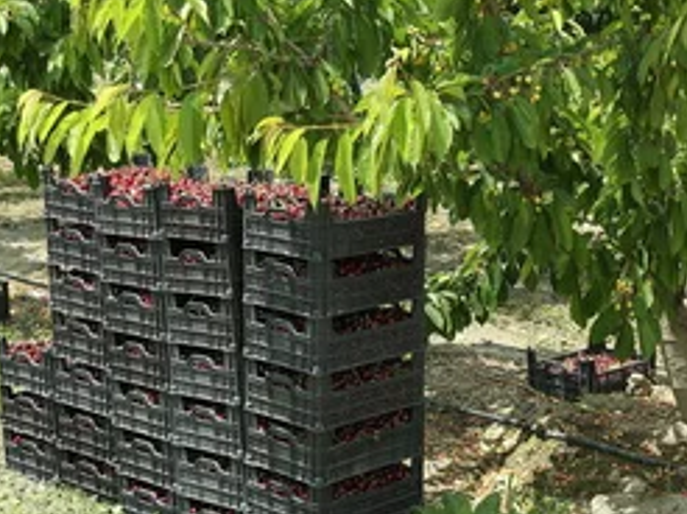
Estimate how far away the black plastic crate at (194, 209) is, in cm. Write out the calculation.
Edges: (159, 213), (241, 213)
Physical size ≈ 28.4 cm
Size in pixels = 241 − 159 = 82 px
Focal length ≈ 1380 px
Depth = focal length × physical size ÷ size in pixels = 1380 × 28.4 ÷ 82 = 478.0 cm
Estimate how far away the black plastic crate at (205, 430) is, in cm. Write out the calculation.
Edges: (170, 417), (241, 434)
Physical size ≈ 25.9 cm
Size in pixels = √((241 − 170)² + (434 − 417)²) = 73 px
Depth = focal length × physical size ÷ size in pixels = 1380 × 25.9 ÷ 73 = 489.6 cm
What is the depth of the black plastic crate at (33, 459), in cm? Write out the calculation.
Edges: (3, 447), (57, 465)
Physical size ≈ 23.6 cm
Size in pixels = √((57 − 3)² + (465 − 447)²) = 57 px
Depth = focal length × physical size ÷ size in pixels = 1380 × 23.6 ÷ 57 = 571.4 cm
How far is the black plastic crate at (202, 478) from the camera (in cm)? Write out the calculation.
Edges: (172, 470), (241, 486)
Physical size ≈ 25.0 cm
Size in pixels = √((241 − 172)² + (486 − 470)²) = 71 px
Depth = focal length × physical size ÷ size in pixels = 1380 × 25.0 ÷ 71 = 485.9 cm
